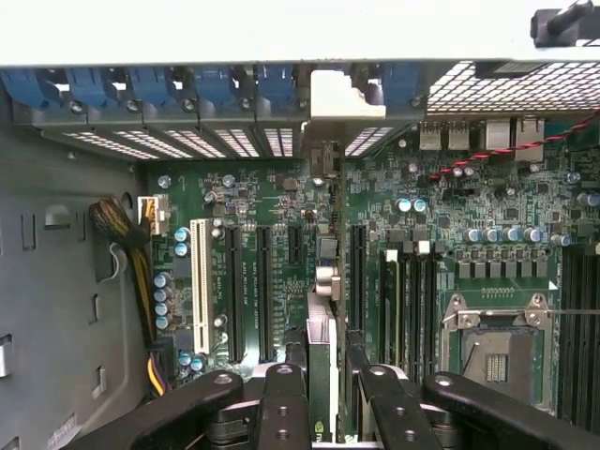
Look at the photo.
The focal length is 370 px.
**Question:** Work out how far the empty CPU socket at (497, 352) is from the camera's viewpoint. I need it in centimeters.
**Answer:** ~24.8 cm.

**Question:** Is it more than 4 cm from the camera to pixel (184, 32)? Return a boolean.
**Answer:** True

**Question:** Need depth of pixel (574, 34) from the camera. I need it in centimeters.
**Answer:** ~9.3 cm.

